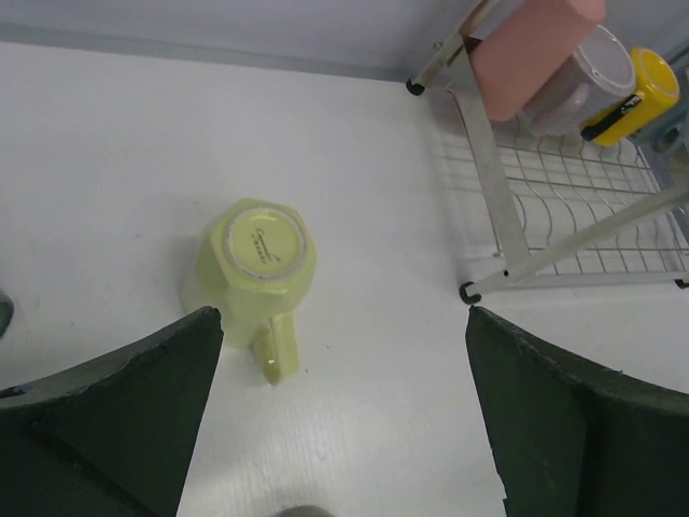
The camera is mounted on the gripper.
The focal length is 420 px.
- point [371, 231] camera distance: 41.2 cm.
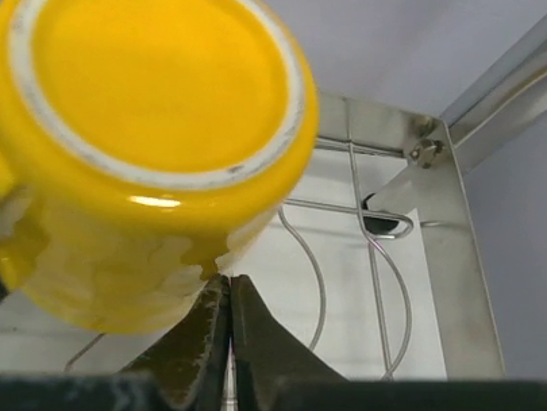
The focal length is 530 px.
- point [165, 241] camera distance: 10.7 cm.
